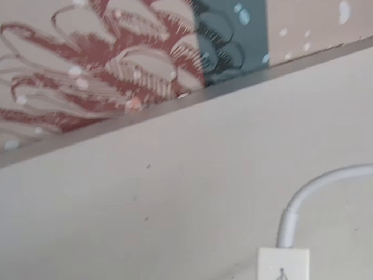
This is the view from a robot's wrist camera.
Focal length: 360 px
Q1. What's the z-distance of the point at (x=351, y=33) from the camera?
A) 30 cm B) 122 cm C) 76 cm D) 47 cm
A1. D

Q2. depth from camera for the point at (x=178, y=268)
A) 29 cm B) 19 cm
A2. A

Q3. The point at (x=32, y=258) and the point at (x=326, y=84): which is further from the camera?
A) the point at (x=32, y=258) B) the point at (x=326, y=84)
A3. B

Q4. what is distance of the point at (x=46, y=48) to the camera
A) 56 cm B) 82 cm C) 25 cm D) 38 cm
A4. D

Q5. Work out how far the point at (x=32, y=258) is from the point at (x=178, y=268).
A) 5 cm B) 11 cm
A5. B

Q6. Any idea how far the point at (x=326, y=84) is from the point at (x=46, y=48)?
A) 89 cm B) 50 cm C) 28 cm
A6. C

Q7. Please determine how far apart the point at (x=351, y=33) and the point at (x=225, y=61) are.
A) 37 cm B) 19 cm C) 9 cm D) 5 cm
A7. B

